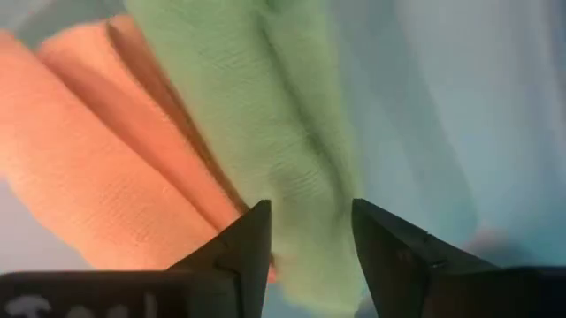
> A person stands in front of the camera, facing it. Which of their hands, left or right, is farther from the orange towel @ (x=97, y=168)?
left
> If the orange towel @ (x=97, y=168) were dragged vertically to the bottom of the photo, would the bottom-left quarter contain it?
yes
